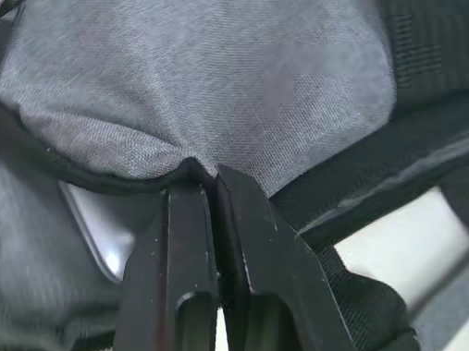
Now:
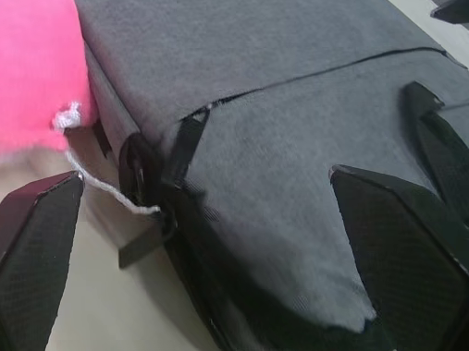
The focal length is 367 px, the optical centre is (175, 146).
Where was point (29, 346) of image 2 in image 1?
on the gripper
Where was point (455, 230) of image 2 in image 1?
on the gripper
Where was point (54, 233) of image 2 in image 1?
on the gripper
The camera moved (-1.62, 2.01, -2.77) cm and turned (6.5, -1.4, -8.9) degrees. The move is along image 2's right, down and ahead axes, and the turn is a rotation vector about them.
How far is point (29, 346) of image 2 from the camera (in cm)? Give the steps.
Match in image 1: it moves with the camera, so can't triangulate
Depth by eye: about 6.7 cm
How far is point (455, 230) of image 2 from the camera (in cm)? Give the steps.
Match in image 1: it moves with the camera, so can't triangulate
Depth by eye: about 6.4 cm
